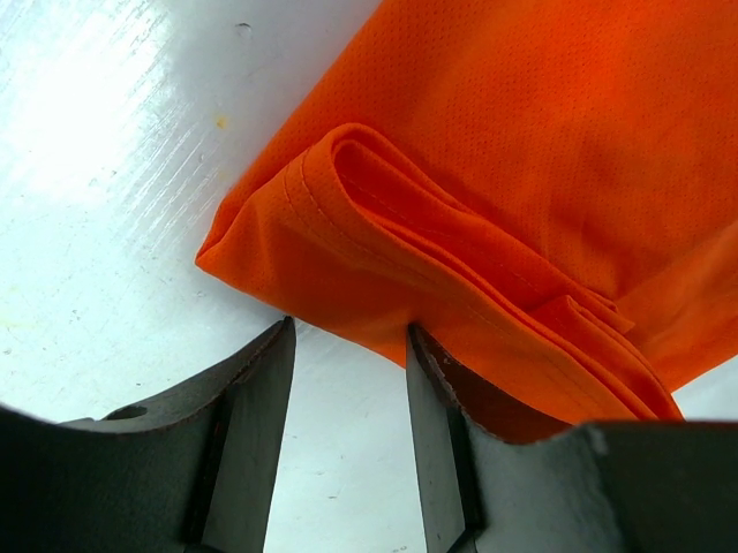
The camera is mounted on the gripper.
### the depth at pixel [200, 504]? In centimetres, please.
7 centimeters.

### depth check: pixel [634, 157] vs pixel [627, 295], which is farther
Pixel [627, 295].

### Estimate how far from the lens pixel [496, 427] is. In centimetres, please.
7 centimeters.

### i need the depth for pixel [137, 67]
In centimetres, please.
10 centimeters.

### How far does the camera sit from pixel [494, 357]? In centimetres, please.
16 centimeters.

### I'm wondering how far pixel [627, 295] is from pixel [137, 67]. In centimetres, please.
17 centimeters.

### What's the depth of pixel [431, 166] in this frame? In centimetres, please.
12 centimeters.

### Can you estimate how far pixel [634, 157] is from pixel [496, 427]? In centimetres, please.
11 centimeters.

